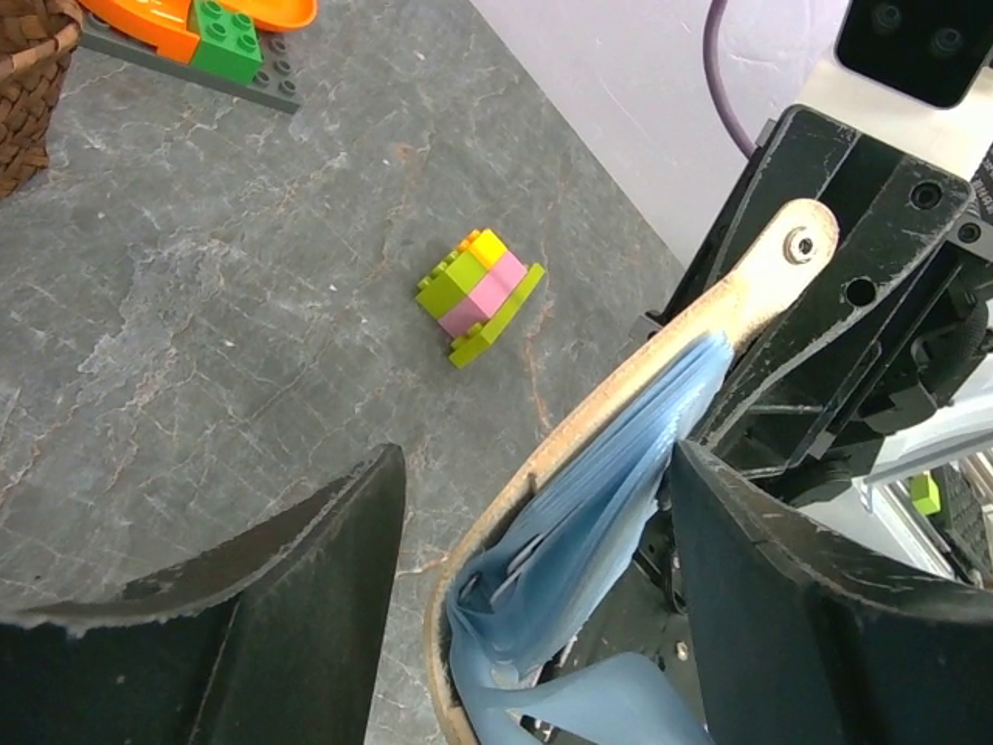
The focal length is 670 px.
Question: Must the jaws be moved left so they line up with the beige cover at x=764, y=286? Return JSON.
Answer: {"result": false}

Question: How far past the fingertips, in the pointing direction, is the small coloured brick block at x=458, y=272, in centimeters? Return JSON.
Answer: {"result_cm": 21.6}

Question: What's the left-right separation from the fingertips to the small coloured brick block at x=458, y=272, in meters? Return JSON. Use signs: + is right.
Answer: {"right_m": -0.047}

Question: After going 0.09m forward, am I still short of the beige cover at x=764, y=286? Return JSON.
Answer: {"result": false}

